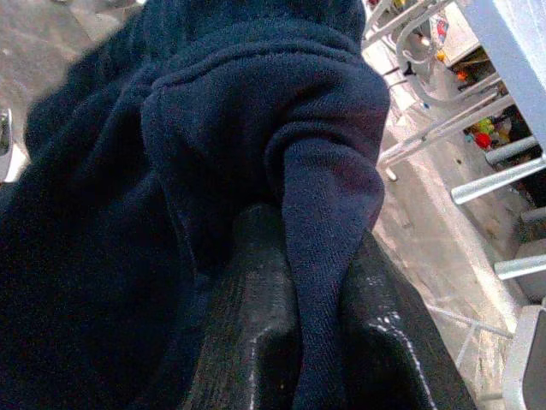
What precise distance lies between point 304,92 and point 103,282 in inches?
2.89

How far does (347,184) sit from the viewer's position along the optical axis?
7.3 centimetres

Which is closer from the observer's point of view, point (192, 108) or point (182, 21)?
point (192, 108)

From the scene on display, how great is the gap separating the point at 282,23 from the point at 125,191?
0.061 m

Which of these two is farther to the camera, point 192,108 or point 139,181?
point 139,181

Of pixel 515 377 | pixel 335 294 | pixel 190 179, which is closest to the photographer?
pixel 335 294

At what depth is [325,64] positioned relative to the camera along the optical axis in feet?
0.234

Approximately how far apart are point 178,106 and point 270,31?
1.03 inches

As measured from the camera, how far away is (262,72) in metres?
0.070

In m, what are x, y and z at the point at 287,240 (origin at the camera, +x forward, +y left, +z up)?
(0.065, -0.003, -0.007)

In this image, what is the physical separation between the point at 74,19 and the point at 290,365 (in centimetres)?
118.0

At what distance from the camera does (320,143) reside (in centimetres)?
7.1

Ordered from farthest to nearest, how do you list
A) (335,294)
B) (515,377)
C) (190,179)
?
(515,377) → (190,179) → (335,294)

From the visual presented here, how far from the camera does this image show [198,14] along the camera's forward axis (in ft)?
0.312

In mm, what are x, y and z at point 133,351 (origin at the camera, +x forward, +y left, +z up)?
(94, 38, -39)

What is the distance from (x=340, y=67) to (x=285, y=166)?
24 mm

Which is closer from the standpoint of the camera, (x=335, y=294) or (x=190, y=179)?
(x=335, y=294)

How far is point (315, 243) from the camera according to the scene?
6.3 cm

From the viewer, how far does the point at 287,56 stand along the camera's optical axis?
70mm

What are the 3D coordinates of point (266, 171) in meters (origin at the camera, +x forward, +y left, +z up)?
(0.078, 0.001, 0.008)

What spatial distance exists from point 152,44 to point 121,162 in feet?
0.125

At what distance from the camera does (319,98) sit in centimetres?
7.3

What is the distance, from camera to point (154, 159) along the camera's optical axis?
0.265ft
